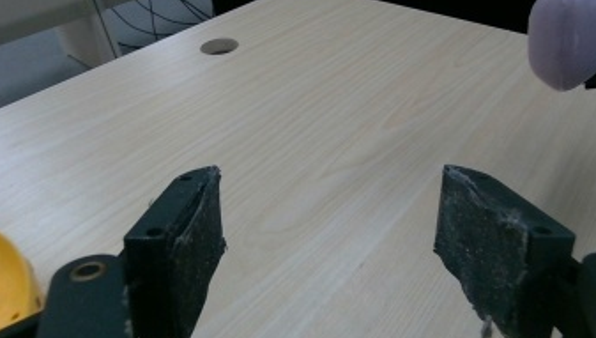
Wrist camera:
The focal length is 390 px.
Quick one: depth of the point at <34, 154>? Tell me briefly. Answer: The point at <34, 154> has a depth from the camera of 35.4 cm.
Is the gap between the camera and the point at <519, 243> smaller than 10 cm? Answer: yes
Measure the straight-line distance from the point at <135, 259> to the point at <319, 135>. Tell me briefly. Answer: A string stretched from the point at <135, 259> to the point at <319, 135> would measure 29.0 cm.
